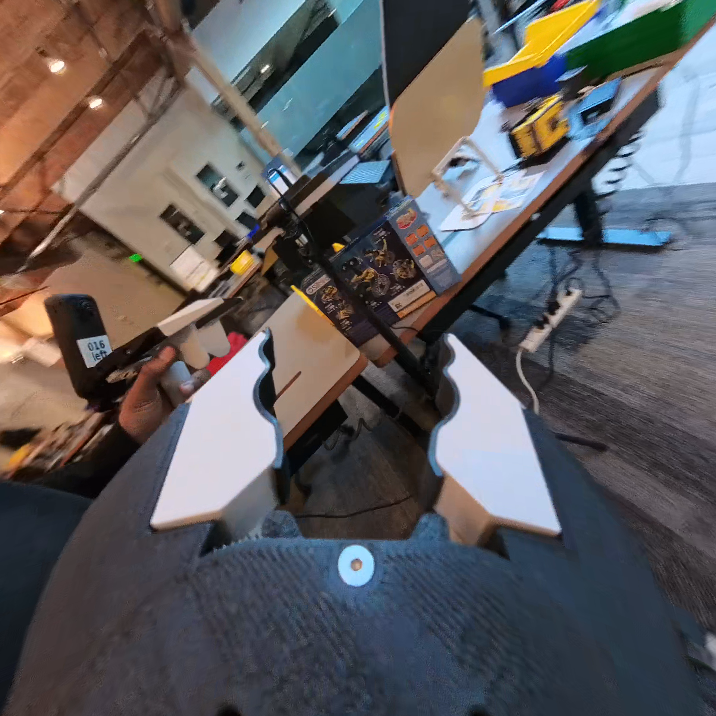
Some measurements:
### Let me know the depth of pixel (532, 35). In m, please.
1.098 meters.

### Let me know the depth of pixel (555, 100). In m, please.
0.756 meters.

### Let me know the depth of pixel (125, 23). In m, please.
3.822 meters.

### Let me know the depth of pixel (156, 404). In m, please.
0.322 meters.

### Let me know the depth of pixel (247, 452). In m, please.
0.074 meters.

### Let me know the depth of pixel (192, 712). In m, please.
0.037 meters.

